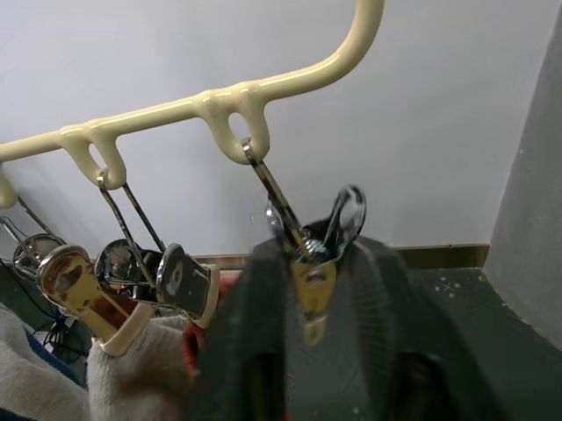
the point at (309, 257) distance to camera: 4 inches.
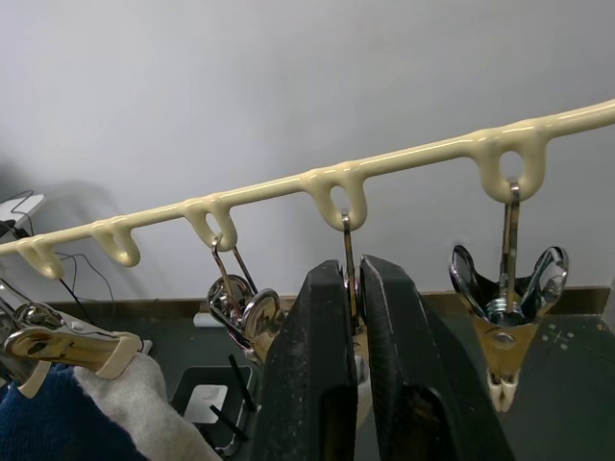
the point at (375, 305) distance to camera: 3 inches.
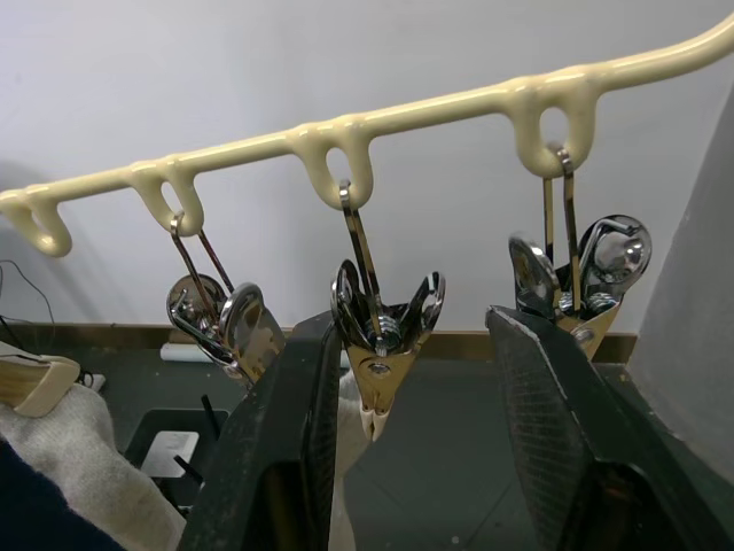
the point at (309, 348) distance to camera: 3 inches.
